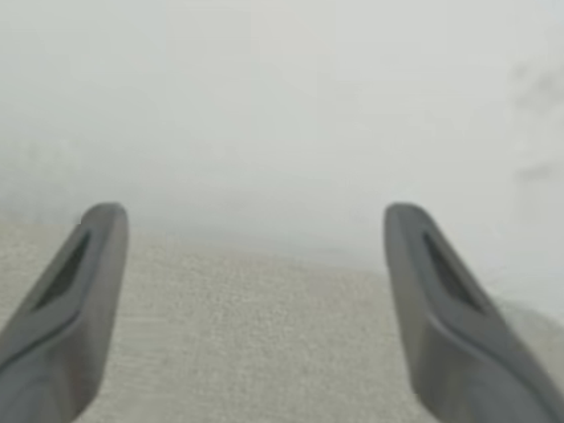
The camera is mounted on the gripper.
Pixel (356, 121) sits 589mm from the camera.
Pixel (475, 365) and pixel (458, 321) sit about 6mm from each other.
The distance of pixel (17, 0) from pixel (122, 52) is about 95mm.
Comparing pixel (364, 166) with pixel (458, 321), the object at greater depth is pixel (364, 166).
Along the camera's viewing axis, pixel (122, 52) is 549mm out.
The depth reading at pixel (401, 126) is 593mm.
